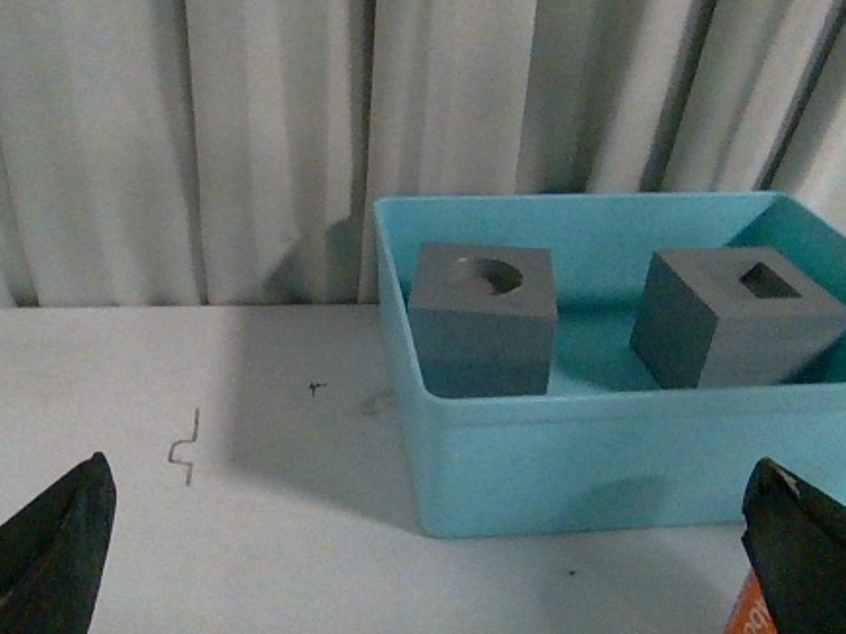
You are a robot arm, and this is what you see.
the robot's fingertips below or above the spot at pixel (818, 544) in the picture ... Above.
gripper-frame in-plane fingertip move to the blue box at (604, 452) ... Right: 12 centimetres, then down: 19 centimetres.
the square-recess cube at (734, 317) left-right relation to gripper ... Right.
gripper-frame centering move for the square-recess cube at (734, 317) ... Right: 23 centimetres, then down: 17 centimetres.
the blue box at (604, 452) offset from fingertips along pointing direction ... 22 centimetres.
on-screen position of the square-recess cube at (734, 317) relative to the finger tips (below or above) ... Above.
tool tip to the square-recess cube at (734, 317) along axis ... 32 centimetres.
